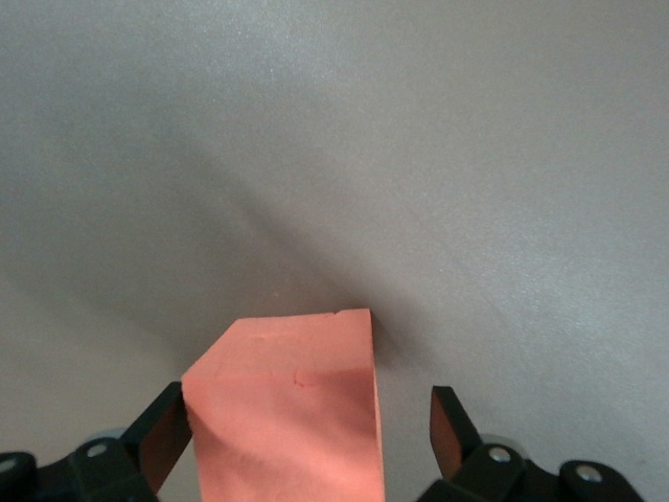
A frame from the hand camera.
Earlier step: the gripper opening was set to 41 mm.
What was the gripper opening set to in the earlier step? The gripper opening was set to 41 mm.
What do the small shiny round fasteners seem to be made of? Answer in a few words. Metal
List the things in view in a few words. Salmon-orange block, two black gripper jaws, grey surface
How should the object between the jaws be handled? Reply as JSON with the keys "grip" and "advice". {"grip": "gentle, from both sides", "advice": "Centre it between the jaws before closing, as it is nearer the left one, and avoid denting its edges."}
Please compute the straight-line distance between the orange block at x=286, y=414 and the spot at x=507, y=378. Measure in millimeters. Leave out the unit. 105
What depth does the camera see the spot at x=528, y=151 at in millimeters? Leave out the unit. 165
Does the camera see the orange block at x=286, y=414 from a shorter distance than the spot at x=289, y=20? Yes.
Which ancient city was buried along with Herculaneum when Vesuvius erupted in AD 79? Pompeii was buried along with Herculaneum in that eruption.
